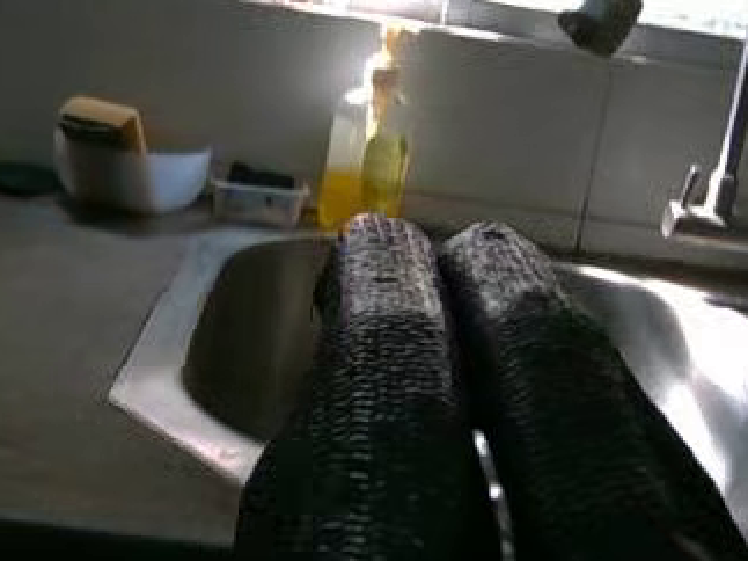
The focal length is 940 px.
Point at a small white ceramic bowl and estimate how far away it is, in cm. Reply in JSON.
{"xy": [114, 179], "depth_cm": 72.5}
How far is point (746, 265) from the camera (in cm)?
89.0
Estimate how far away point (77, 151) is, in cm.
72.6
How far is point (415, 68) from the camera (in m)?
0.841
